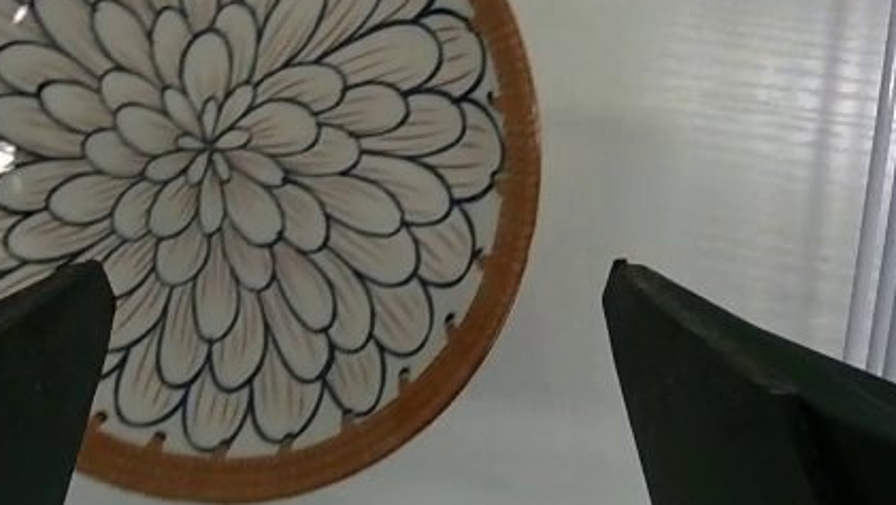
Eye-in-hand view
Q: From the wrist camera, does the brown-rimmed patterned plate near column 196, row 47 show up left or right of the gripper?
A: I'm going with left.
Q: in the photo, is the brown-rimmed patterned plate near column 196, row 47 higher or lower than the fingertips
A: The brown-rimmed patterned plate near column 196, row 47 is higher in the photo.
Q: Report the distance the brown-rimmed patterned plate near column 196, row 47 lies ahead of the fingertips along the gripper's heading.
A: Estimated 11.3cm.
